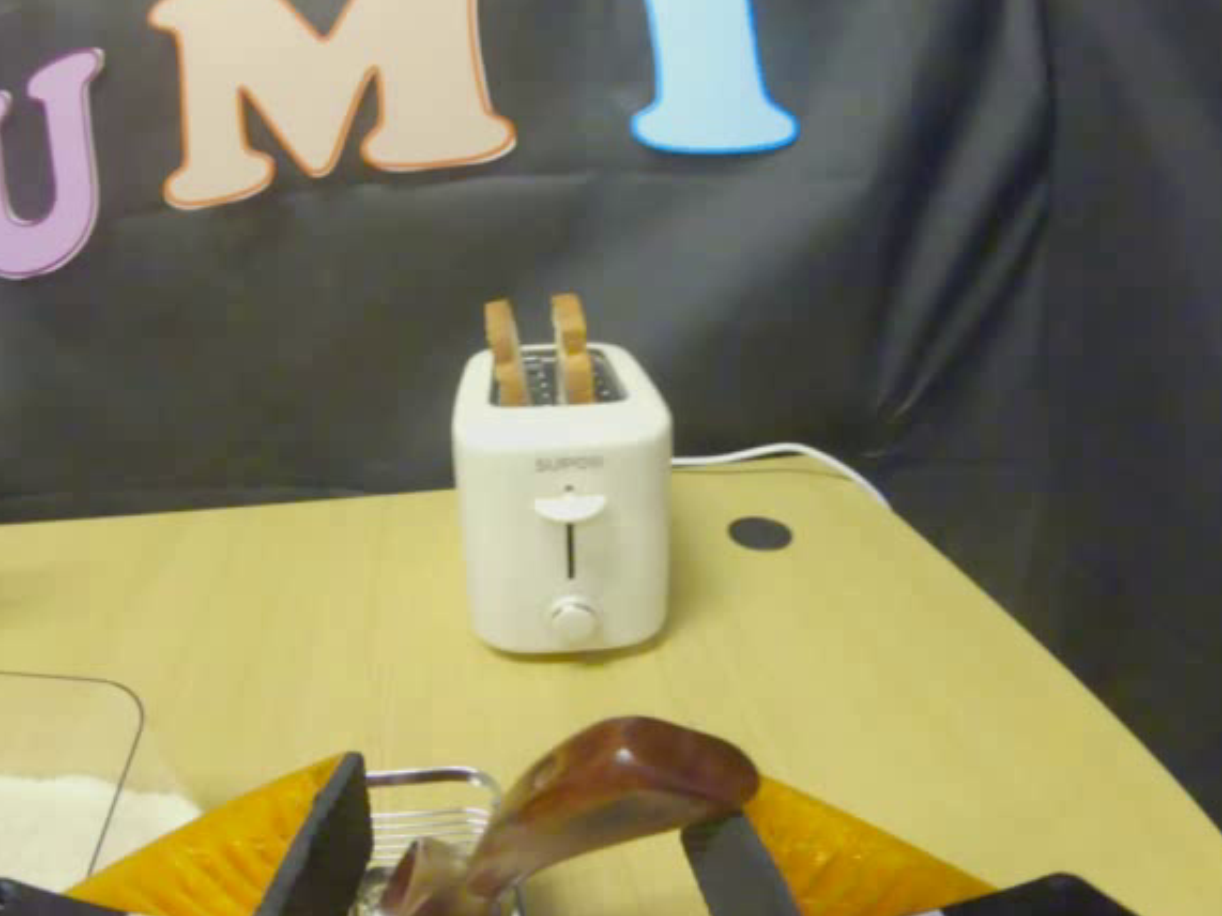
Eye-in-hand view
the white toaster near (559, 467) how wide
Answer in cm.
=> Approximately 11 centimetres.
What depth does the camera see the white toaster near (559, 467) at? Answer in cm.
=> Approximately 36 centimetres.
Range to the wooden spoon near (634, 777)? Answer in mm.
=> Approximately 104 millimetres.
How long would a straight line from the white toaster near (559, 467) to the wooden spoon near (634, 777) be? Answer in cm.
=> Approximately 26 centimetres.
